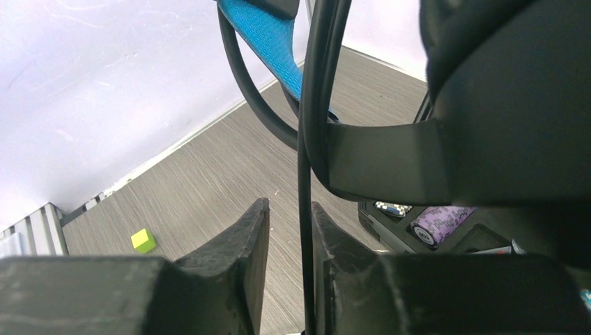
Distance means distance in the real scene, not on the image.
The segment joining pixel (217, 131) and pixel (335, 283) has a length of 60.2 centimetres.
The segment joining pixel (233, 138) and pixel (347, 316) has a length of 57.2 centimetres.
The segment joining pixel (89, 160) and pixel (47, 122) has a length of 10.5 centimetres.
